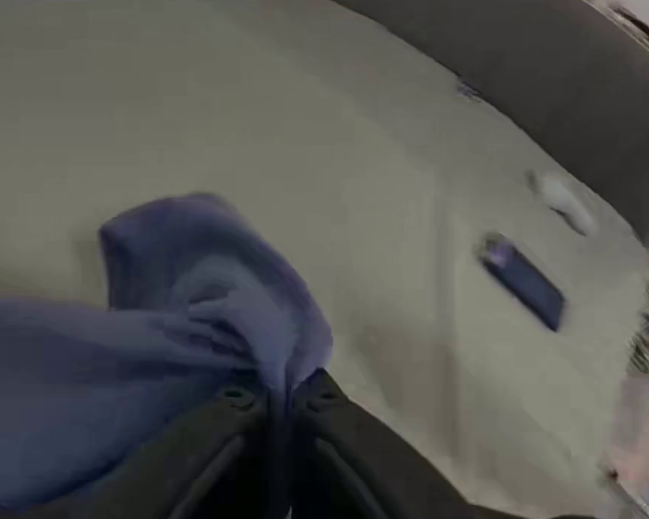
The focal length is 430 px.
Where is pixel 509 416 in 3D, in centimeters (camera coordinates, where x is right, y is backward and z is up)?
(19.2, -40.3, -16.7)

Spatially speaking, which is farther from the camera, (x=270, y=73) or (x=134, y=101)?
(x=270, y=73)

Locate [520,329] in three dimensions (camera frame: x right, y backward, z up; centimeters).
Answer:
(23.6, -48.3, -9.0)

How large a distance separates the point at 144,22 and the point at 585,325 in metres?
0.825

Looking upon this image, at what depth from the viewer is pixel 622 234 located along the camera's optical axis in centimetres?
67.6

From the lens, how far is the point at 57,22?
0.508 metres

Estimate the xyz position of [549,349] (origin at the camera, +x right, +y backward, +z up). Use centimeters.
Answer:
(27.9, -48.1, -11.9)

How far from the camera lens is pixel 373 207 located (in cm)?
49.8

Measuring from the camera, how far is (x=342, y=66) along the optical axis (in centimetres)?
67.8

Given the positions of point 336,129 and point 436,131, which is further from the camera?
point 436,131

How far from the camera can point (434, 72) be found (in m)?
0.766

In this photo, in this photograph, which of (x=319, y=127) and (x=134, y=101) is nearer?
(x=134, y=101)

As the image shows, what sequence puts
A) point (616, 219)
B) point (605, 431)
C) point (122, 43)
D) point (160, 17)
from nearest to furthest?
1. point (605, 431)
2. point (122, 43)
3. point (160, 17)
4. point (616, 219)

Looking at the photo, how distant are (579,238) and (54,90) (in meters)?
0.820

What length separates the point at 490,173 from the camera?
0.638 meters

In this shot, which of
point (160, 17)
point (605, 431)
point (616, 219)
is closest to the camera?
point (605, 431)

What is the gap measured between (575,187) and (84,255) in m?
0.779

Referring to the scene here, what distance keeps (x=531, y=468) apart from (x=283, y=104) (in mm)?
541

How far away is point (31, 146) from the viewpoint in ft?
1.184

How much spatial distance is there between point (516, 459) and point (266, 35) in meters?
0.729

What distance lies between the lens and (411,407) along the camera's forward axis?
1.203 feet

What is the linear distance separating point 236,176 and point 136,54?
0.278 meters

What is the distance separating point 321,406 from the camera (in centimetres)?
9.4
